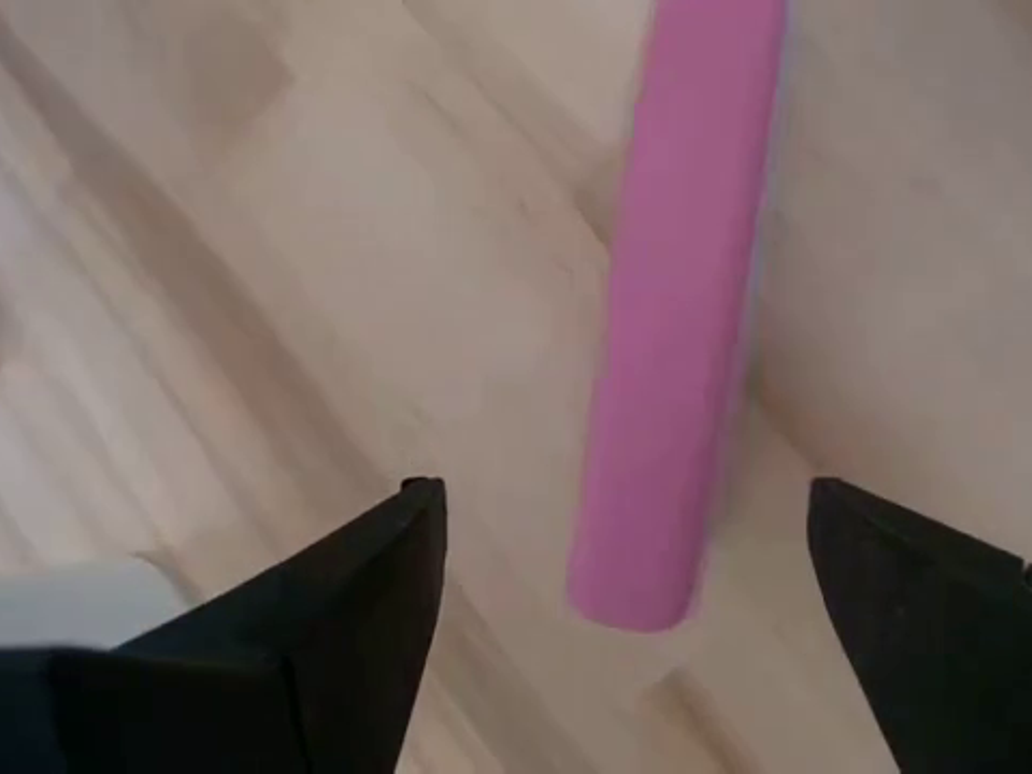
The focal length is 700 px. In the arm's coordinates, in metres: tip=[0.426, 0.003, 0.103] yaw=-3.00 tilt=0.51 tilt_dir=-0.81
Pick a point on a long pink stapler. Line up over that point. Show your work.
Long pink stapler: pixel (667, 385)
Going straight down, the gripper lands at: (676, 494)
Offset right in the image ≈ -0.002 m
Offset up in the image ≈ 0.023 m
Image right, in the arm's axes = (cos(yaw), sin(yaw)) = (cos(-3.00), sin(-3.00)) = (-0.990, -0.141)
Image up, in the arm's axes = (-sin(yaw), cos(yaw)) = (0.141, -0.990)
Move = offset right * image right + offset up * image up = -0.002 * (-0.990, -0.141) + 0.023 * (0.141, -0.990) = (0.005, -0.022) m
New position = tip + move = (0.426, 0.003) + (0.005, -0.022) = (0.431, -0.019) m
Distance to move = sqrt(0.005^2 + (-0.022)^2) = 0.023 m
Already lined up (within 0.02 m)? 0.023 >= 0.02, so no
